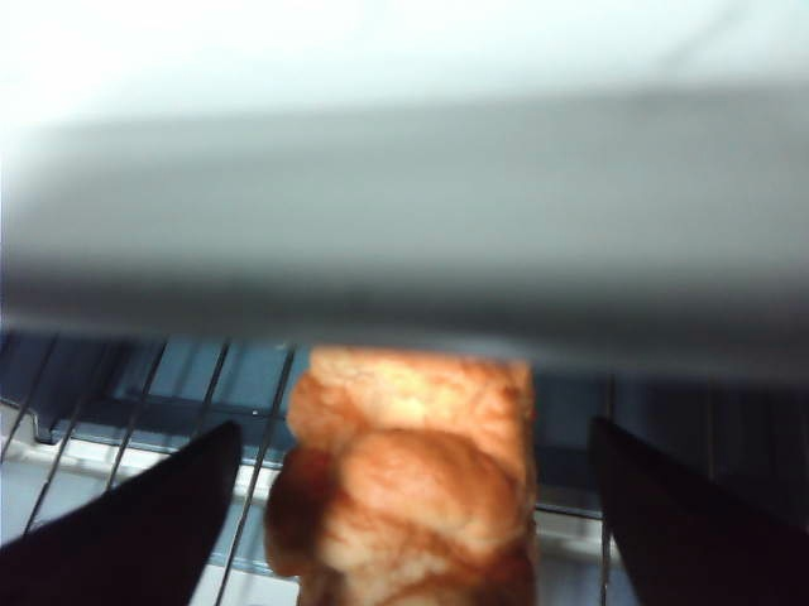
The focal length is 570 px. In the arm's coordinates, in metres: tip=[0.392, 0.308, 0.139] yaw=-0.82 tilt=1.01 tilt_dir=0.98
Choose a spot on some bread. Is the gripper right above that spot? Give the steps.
Bread: at (411, 494)
Spot straight below the gripper: (419, 437)
Gap right in the picture ≈ 0.005 m
Gap up in the picture ≈ -0.018 m
Picture right, in the arm's axes = (cos(yaw), sin(yaw)) = (cos(-0.82), sin(-0.82)) = (0.682, -0.731)
Picture up, in the arm's axes = (-sin(yaw), cos(yaw)) = (0.731, 0.682)
Move = gap right · picture right + gap up · picture up = 0.005 · (0.682, -0.731) + (-0.018) · (0.731, 0.682) = (-0.010, -0.016) m
Goal = tip + move = (0.392, 0.308) + (-0.010, -0.016) = (0.382, 0.292) m
Length of the move = √((-0.010)² + (-0.016)²) = 0.019 m
Lined up (within 0.02 m)? 0.019 < 0.02, so yes
